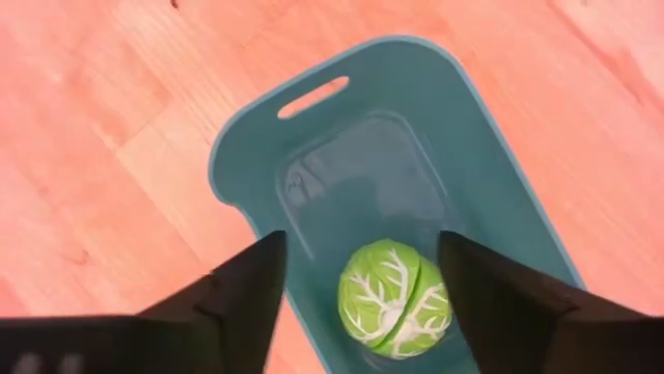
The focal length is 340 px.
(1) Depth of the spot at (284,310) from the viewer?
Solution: 0.178 metres.
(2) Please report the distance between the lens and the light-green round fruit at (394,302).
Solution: 0.134 metres.
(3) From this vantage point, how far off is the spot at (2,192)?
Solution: 0.185 metres.
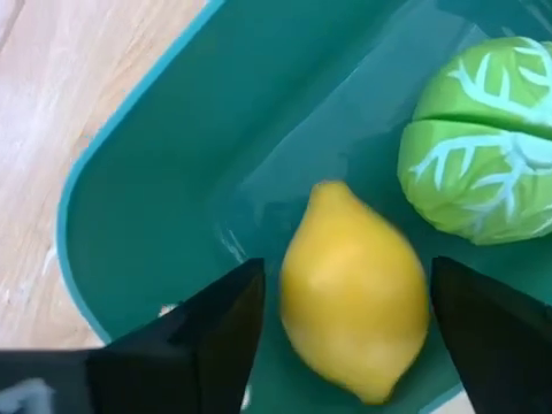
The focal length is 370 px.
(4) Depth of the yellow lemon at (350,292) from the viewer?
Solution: 0.090 metres.
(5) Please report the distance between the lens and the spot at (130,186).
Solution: 0.106 metres.
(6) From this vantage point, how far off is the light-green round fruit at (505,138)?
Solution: 0.075 metres.
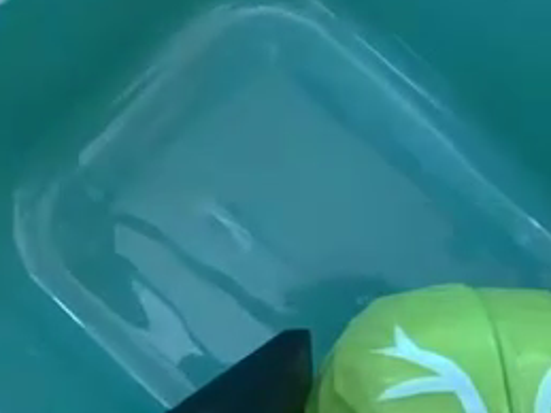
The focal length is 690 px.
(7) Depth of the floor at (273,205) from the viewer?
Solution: 0.141 metres.
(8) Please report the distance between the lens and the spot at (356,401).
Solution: 0.088 metres.
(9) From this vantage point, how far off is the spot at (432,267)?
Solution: 0.136 metres.
